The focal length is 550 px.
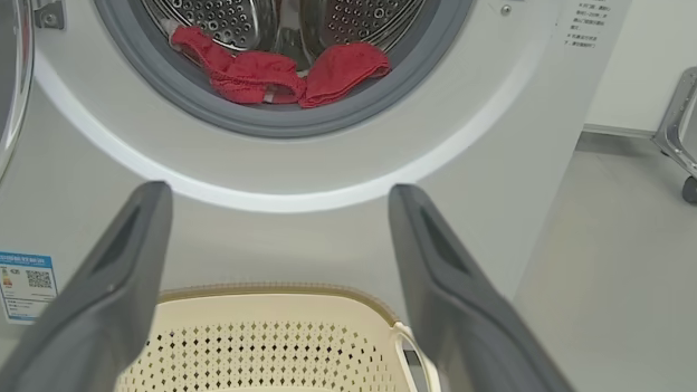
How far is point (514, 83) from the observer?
47.8cm

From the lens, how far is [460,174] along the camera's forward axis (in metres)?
0.53

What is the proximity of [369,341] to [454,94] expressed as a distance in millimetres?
270

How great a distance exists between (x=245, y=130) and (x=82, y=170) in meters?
0.16

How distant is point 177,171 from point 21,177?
150mm

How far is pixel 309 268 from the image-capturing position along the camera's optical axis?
59.6 cm

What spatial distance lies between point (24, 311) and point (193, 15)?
0.39m

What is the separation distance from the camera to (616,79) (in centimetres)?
117.8

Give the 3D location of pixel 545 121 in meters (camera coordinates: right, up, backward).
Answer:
(0.174, 0.067, -0.498)

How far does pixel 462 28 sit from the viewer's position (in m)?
0.46

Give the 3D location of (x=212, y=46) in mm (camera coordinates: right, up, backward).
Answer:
(-126, 139, -487)

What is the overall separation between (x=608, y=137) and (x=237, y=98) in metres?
1.05

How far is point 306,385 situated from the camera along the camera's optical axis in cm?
63.1

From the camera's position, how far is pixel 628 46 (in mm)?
1130

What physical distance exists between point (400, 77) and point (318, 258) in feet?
0.71

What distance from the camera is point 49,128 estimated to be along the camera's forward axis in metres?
0.46

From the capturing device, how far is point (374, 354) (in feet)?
1.92

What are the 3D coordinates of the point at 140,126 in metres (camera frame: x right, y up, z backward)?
(-0.194, 0.064, -0.486)
